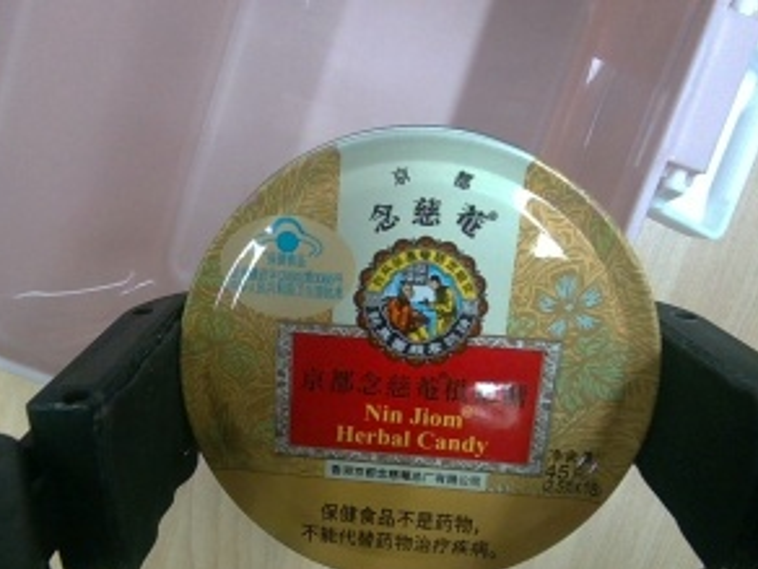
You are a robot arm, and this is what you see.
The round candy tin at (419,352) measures 68 mm across.
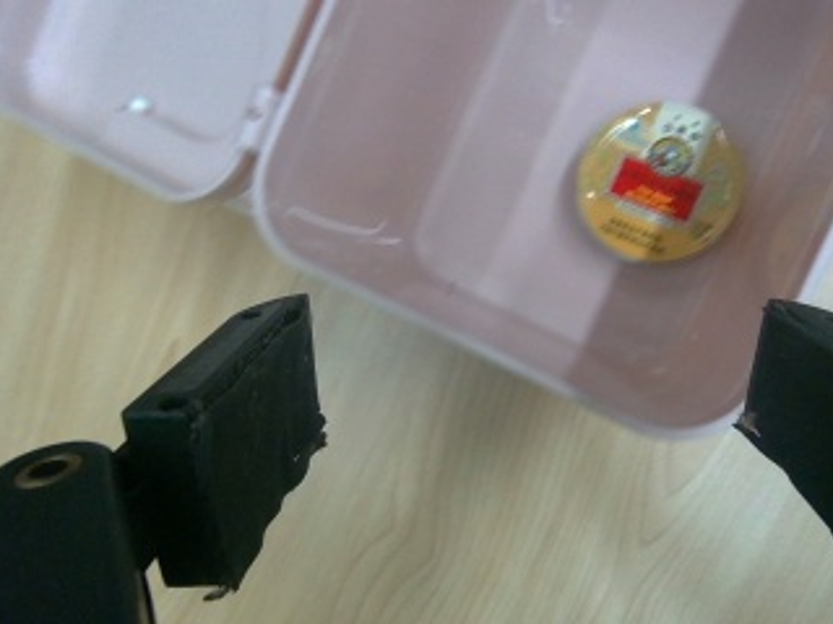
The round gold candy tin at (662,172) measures 74 mm across.
